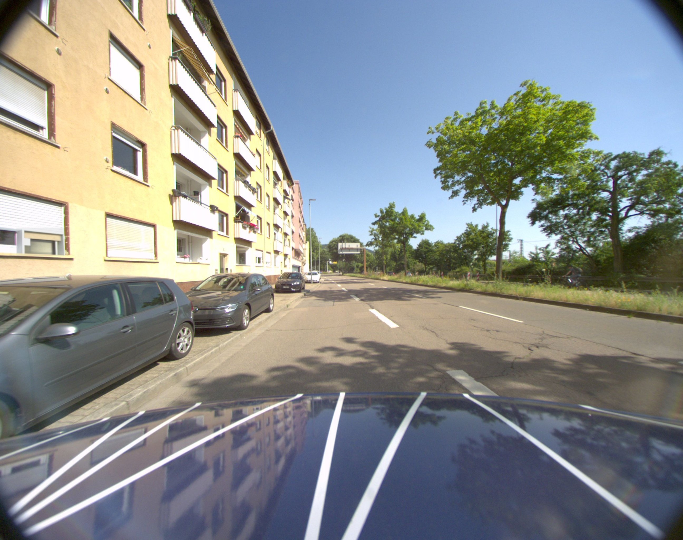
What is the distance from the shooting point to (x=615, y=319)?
6679 mm

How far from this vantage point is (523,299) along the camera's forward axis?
1018 centimetres

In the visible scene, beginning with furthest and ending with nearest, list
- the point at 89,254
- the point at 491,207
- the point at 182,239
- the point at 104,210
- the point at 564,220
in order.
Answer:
the point at 564,220, the point at 491,207, the point at 182,239, the point at 104,210, the point at 89,254

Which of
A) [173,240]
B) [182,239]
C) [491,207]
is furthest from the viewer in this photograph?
[491,207]

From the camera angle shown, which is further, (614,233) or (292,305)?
(614,233)

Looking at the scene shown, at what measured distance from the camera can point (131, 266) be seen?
7978mm

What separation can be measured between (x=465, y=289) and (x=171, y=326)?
49.0 feet

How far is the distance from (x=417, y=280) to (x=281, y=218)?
16.5m

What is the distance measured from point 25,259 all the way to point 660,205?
3433 centimetres

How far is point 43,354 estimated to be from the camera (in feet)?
6.88

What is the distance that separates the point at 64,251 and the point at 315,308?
7.85m

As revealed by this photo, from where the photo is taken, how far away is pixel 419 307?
10.0 metres

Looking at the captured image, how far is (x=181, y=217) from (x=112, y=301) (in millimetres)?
8194

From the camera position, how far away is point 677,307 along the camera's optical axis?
6.63 metres

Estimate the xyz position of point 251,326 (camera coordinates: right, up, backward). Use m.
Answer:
(-2.72, -1.61, -7.15)

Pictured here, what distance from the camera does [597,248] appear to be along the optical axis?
70.0 ft

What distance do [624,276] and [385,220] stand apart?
20.0 m

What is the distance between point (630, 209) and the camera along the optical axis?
1764 centimetres

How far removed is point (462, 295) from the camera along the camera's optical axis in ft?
43.0

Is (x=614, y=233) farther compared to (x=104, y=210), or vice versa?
(x=614, y=233)

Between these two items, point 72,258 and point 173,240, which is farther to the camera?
point 173,240

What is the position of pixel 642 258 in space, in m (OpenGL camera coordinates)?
(22.59, 1.06, -18.08)

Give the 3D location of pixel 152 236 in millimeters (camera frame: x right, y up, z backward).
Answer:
(-7076, 1347, -8926)
